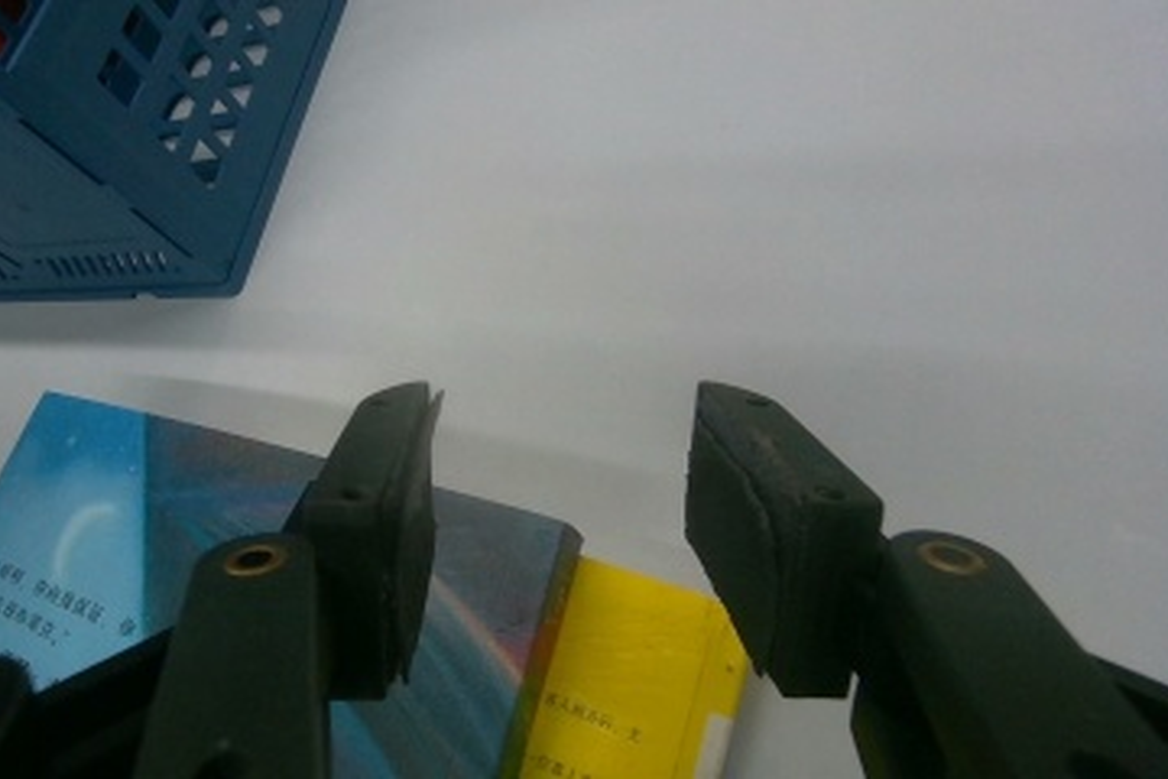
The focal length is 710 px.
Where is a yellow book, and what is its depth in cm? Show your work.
Pixel: (650, 660)
Endpoints: (552, 666), (730, 716)
Size in pixels = sqrt((730 - 552)^2 + (716 - 666)^2) = 185 px
True size: about 3.4 cm
Distance from the camera = focal length * true size / size in pixels = 710 * 3.4 / 185 = 13.0 cm
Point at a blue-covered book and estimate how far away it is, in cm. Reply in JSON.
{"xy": [128, 488], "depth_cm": 17.5}
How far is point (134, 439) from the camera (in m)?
0.181
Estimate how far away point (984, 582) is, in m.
0.064
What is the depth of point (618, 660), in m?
0.138
